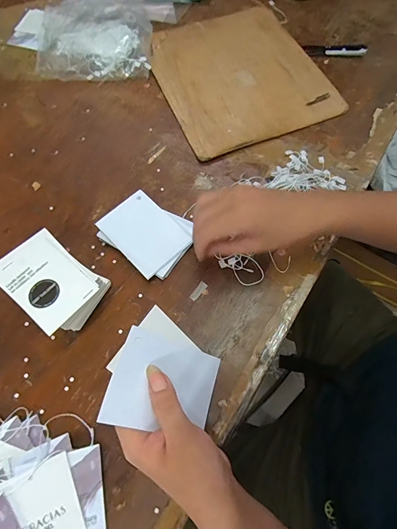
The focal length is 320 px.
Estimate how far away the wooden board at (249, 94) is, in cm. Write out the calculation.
Edges: (169, 106), (310, 58)
Actual size ≈ 23.7 cm
Apparent size = √((310 − 169)² + (106 − 58)²) = 149 px
Distance from the camera = focal length × actual size ÷ apparent size = 320 × 23.7 ÷ 149 = 50.9 cm
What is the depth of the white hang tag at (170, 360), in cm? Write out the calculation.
Edges: (112, 373), (209, 405)
Actual size ≈ 8.6 cm
Apparent size = √((209 − 112)² + (405 − 373)²) = 102 px
Distance from the camera = focal length × actual size ÷ apparent size = 320 × 8.6 ÷ 102 = 27.0 cm
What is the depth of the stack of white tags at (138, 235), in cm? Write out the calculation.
Edges: (117, 205), (179, 260)
Actual size ≈ 10.1 cm
Apparent size = √((179 − 117)² + (260 − 205)²) = 83 px
Distance from the camera = focal length × actual size ÷ apparent size = 320 × 10.1 ÷ 83 = 38.9 cm
